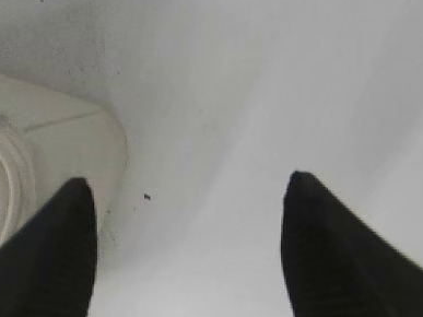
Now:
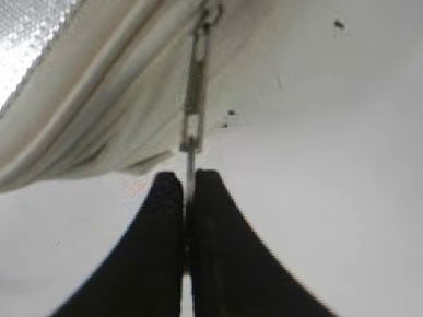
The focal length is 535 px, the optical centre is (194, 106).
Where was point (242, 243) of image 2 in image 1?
on the gripper
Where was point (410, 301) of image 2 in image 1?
out of view
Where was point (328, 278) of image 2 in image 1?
out of view
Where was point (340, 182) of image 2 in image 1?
out of view
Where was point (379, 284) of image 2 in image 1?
out of view
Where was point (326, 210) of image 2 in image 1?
out of view
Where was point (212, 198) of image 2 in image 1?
on the gripper
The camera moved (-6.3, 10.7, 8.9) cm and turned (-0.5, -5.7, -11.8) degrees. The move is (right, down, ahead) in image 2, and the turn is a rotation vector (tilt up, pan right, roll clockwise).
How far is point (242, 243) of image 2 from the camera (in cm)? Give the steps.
Match in image 1: it moves with the camera, so can't triangulate
Depth: about 8.8 cm
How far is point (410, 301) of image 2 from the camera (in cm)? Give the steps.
Match in image 1: out of view, so can't triangulate
Depth: about 22.0 cm
